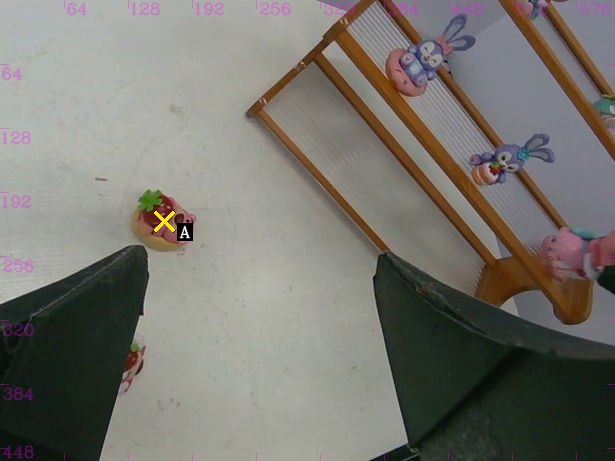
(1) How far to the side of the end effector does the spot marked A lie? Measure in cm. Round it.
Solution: left 10
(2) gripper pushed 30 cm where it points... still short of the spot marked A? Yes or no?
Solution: No
